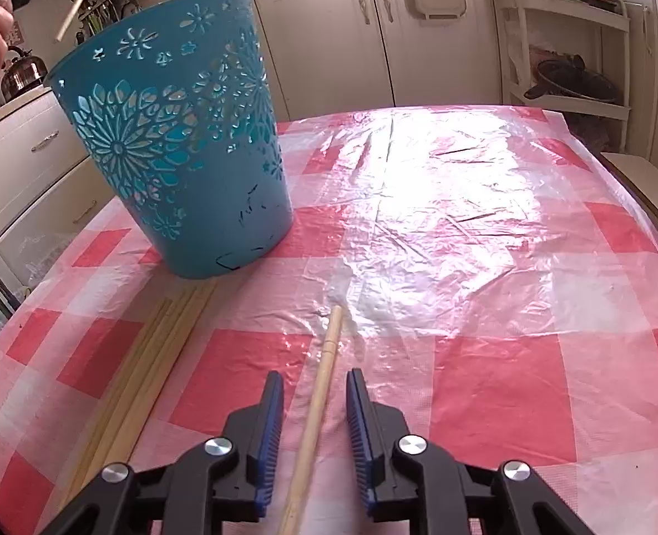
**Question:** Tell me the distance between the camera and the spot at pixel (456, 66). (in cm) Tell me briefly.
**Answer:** The spot at pixel (456, 66) sits 90 centimetres from the camera.

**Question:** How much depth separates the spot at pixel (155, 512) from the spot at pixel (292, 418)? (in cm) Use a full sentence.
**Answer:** The camera's distance to the spot at pixel (292, 418) is greater than its distance to the spot at pixel (155, 512) by 6 centimetres.

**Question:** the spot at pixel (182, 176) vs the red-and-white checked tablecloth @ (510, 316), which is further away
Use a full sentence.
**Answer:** As for the spot at pixel (182, 176) and the red-and-white checked tablecloth @ (510, 316), the farther away is the spot at pixel (182, 176).

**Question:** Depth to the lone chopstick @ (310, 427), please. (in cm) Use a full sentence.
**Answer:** The estimated depth of the lone chopstick @ (310, 427) from the camera is 12 centimetres.

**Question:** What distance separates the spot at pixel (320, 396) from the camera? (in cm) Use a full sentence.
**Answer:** Along the camera's viewing axis, the spot at pixel (320, 396) is 13 centimetres out.

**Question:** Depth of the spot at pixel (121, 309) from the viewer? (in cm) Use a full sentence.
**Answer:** The spot at pixel (121, 309) appears at a camera distance of 20 centimetres.

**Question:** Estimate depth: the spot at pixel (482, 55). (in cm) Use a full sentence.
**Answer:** The distance between the lens and the spot at pixel (482, 55) is 85 centimetres.

